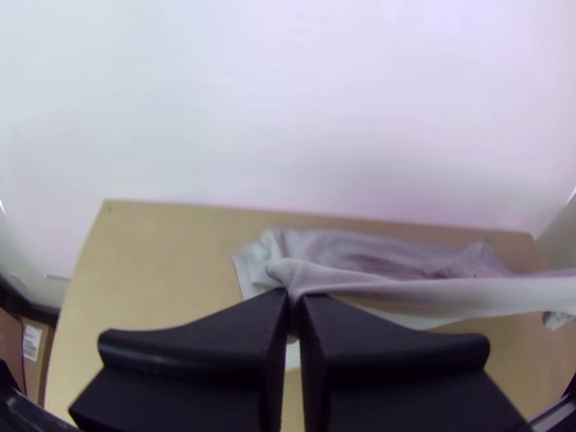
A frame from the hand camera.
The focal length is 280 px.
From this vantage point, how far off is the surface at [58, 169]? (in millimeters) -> Estimated at 395 millimeters.
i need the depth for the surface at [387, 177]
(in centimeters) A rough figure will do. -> Roughly 50 centimeters from the viewpoint.
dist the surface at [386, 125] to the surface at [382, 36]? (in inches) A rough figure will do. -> About 6 inches, straight-line.
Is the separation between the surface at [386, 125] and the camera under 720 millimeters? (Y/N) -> Y
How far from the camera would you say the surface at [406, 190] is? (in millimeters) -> Roughly 523 millimeters.
